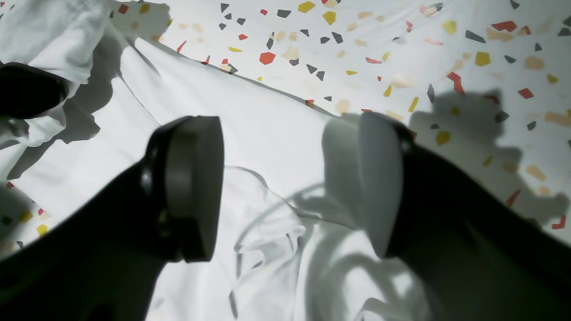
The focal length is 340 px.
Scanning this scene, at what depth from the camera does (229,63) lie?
1.122 ft

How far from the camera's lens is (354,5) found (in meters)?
0.325

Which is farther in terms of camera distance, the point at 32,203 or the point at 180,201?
the point at 32,203

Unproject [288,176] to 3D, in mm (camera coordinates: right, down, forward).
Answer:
(3, 14, 305)

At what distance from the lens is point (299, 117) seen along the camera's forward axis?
0.311m

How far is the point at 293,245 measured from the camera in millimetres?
291

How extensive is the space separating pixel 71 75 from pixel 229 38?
16.1cm

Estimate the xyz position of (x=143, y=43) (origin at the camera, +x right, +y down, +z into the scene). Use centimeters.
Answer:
(-14.9, -12.3, 35.3)

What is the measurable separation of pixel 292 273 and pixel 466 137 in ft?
0.610

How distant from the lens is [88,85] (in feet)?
1.180

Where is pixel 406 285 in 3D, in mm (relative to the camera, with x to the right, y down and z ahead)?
(95, 98, 271)

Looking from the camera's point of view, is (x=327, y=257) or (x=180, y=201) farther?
(x=327, y=257)

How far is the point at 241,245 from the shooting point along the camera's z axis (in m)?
0.299

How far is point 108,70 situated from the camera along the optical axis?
357mm

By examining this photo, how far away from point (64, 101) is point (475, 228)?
0.383m

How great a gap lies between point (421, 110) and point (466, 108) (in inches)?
1.46

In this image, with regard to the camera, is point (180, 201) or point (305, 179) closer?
point (180, 201)

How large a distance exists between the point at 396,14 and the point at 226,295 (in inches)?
11.63

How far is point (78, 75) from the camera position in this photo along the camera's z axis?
339 millimetres

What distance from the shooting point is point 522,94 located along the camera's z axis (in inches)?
11.32

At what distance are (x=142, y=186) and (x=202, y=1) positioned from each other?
0.337 meters
